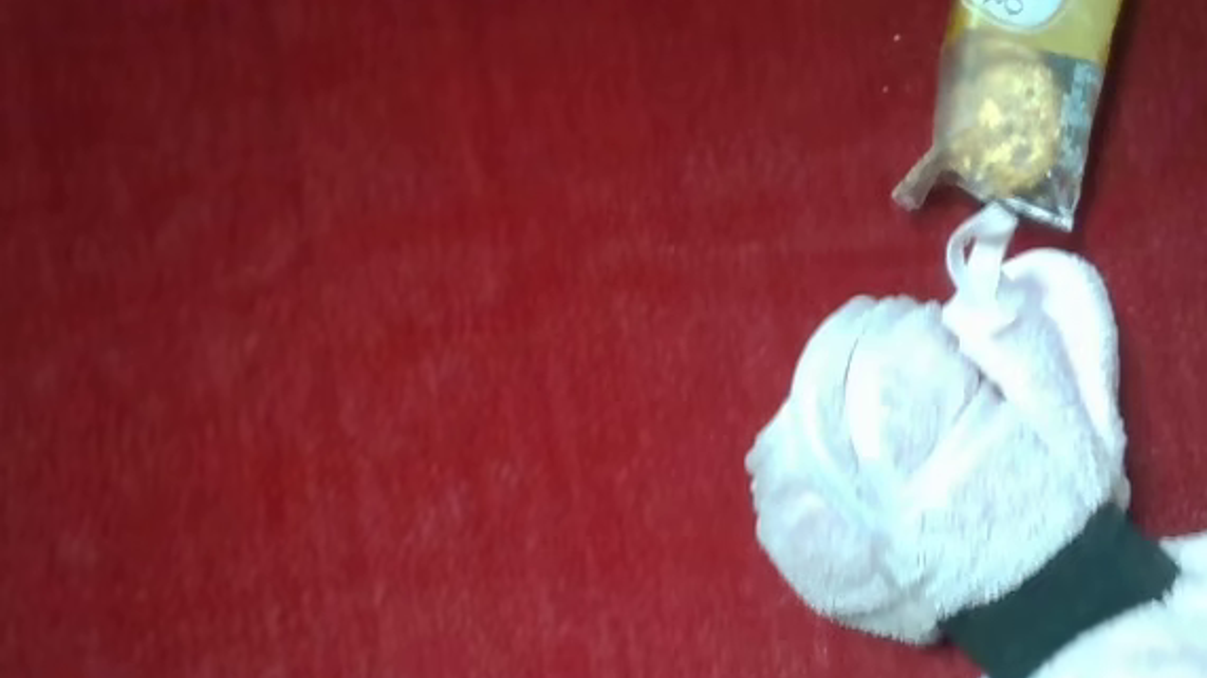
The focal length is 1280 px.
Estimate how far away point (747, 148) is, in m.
0.389
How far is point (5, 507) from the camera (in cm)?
38.7
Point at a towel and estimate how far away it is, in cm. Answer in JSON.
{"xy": [1015, 600], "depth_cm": 30.7}
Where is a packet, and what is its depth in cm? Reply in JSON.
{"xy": [1015, 85], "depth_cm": 35.7}
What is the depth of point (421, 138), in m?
0.392
